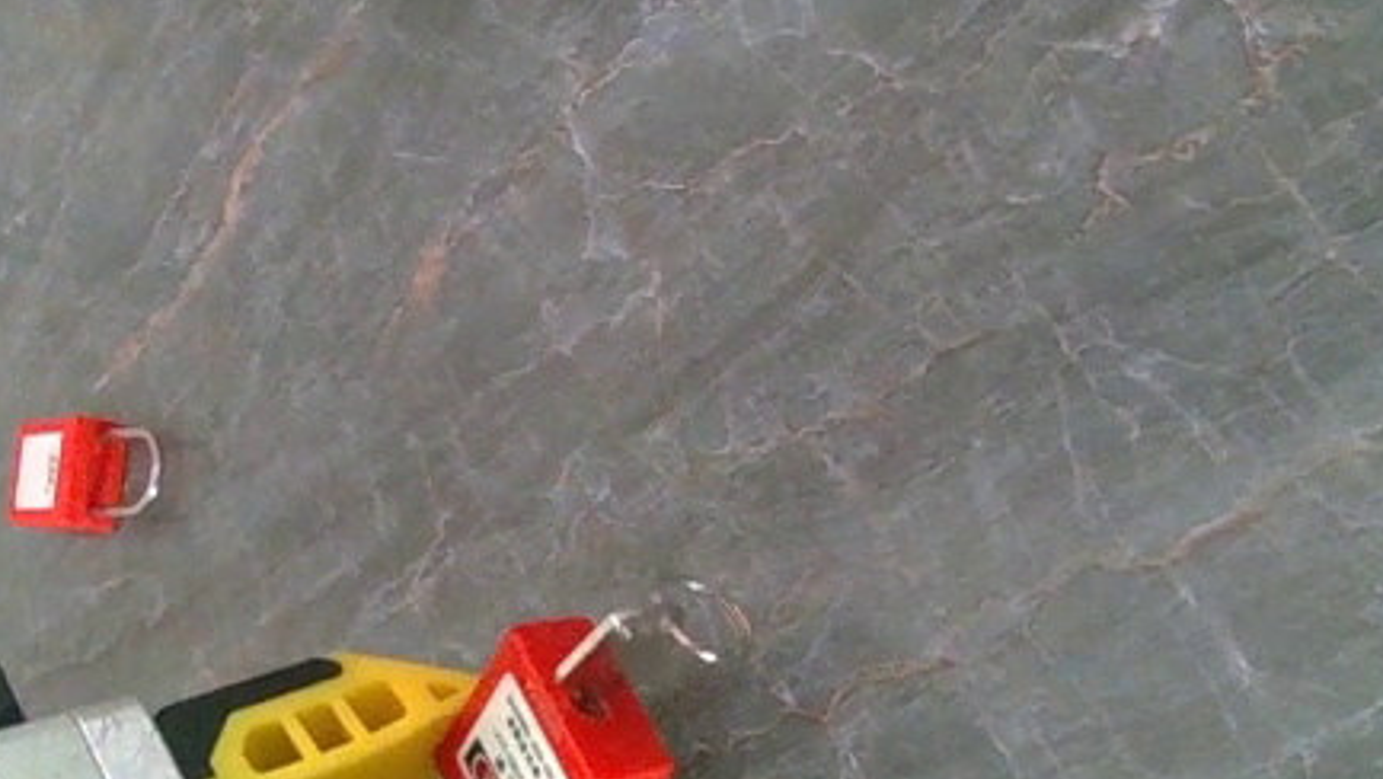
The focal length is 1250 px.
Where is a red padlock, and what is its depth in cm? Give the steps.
Position in the image: (68, 464)
Edges: (80, 530), (91, 415)
Size in the image = √((91 − 80)² + (530 − 415)²) = 116 px
Real size ≈ 4.0 cm
Depth = focal length × real size / size in the image = 1250 × 4.0 / 116 = 43.1 cm
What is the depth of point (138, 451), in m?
0.439
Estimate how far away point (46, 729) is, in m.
0.166
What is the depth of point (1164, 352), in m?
0.222
